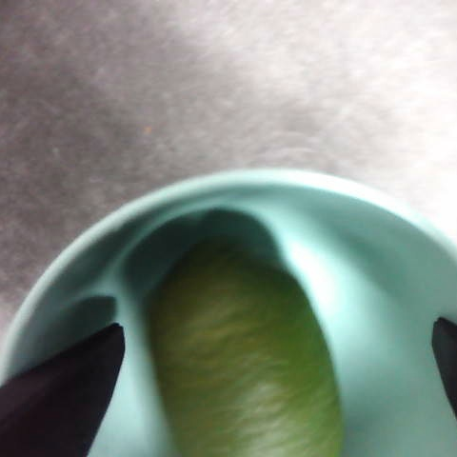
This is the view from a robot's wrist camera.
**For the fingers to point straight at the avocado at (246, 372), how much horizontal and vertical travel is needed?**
1.0 centimetres left, then 0.2 centimetres down

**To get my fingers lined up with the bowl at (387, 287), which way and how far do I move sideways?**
3.6 centimetres right

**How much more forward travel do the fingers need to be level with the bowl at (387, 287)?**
2.6 centimetres

